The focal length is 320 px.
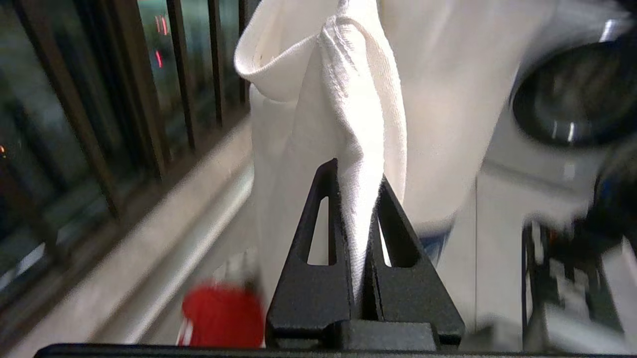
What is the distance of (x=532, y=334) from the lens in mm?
514

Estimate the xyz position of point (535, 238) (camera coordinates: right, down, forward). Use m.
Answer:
(0.432, 0.110, 0.633)

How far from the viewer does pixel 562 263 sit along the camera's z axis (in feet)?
1.95

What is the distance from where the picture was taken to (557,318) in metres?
0.51

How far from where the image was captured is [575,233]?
57.5cm

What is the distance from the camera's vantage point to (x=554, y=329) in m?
0.49

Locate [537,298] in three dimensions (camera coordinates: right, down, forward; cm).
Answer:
(37.2, 19.5, 54.0)

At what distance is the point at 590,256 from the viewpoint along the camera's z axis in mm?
581

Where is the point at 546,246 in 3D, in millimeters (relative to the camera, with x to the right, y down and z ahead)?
(439, 123, 613)

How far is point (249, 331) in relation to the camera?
523 mm

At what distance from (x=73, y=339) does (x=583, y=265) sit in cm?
93.7

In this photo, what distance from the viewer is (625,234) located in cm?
52.5

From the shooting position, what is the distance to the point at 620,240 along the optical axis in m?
0.54
